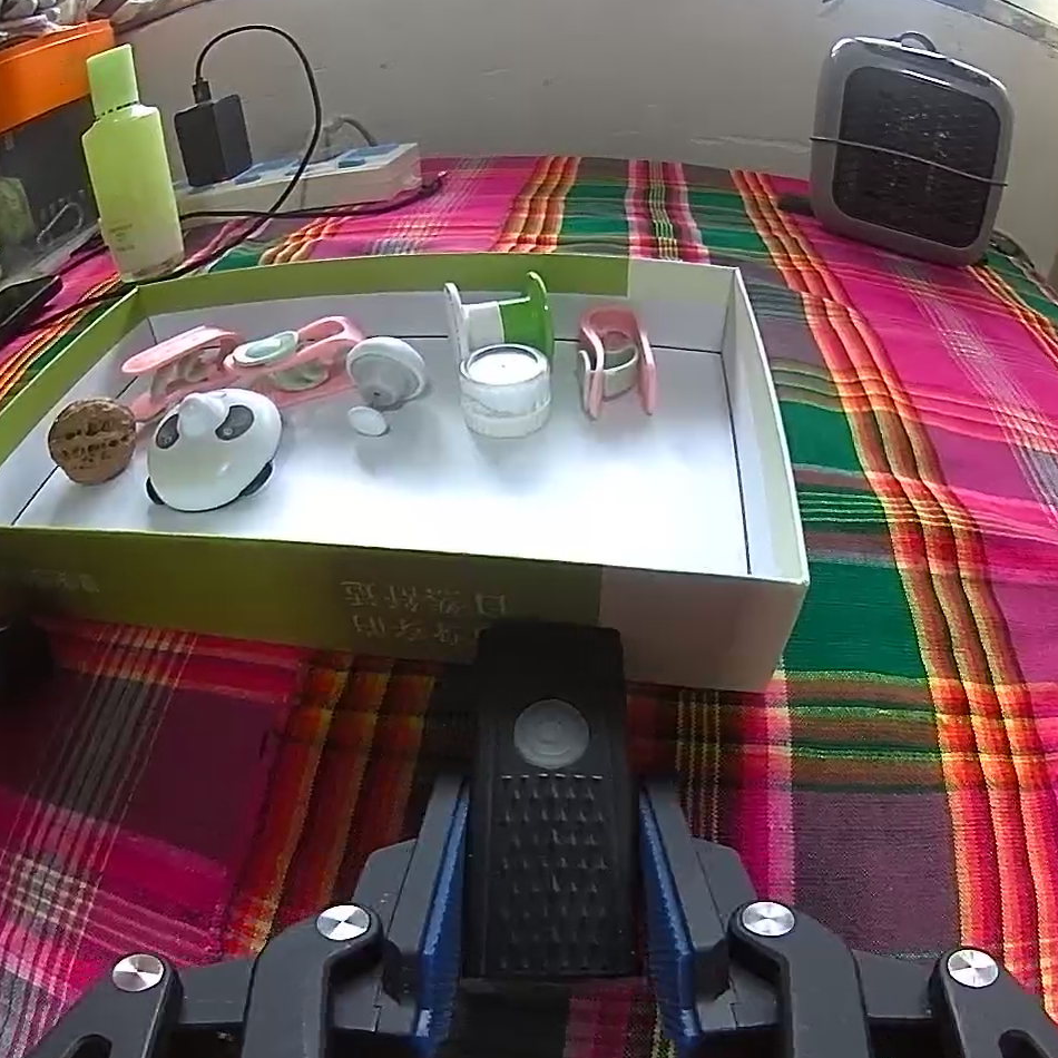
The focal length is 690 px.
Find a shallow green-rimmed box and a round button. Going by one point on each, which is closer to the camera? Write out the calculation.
Shallow green-rimmed box: at (658, 528), depth ≈ 17.5 cm
Round button: at (547, 734), depth ≈ 11.6 cm
Compare the depths: 11.6 < 17.5
Closer to the camera: round button
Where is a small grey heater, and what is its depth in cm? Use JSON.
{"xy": [912, 135], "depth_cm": 27.0}
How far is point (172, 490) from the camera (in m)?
0.18
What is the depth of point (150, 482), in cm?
18.6
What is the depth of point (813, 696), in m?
0.14
